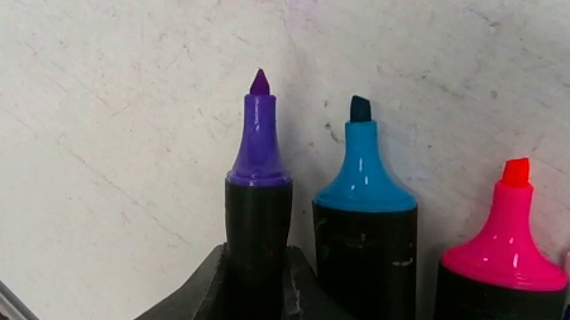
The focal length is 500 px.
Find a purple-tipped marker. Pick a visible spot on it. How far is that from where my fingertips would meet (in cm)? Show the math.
Where the fingertips would meet: pixel (258, 259), depth: about 14.9 cm
Purple-tipped marker: pixel (258, 181), depth: about 12.1 cm
Ahead = object depth - fingertip depth = 12.1 - 14.9 = -2.8 cm
Right of the fingertips: about 0.1 cm
Down from the fingertips: about -2.2 cm
Total distance = sqrt(ahead^2 + right^2 + down^2) = sqrt((-2.8)^2 + 0.1^2 + (-2.2)^2) = 3.6 cm
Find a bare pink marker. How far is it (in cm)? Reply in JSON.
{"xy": [499, 291], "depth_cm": 10.8}
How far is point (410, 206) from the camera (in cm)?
12.0
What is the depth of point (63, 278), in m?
0.22
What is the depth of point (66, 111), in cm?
19.3
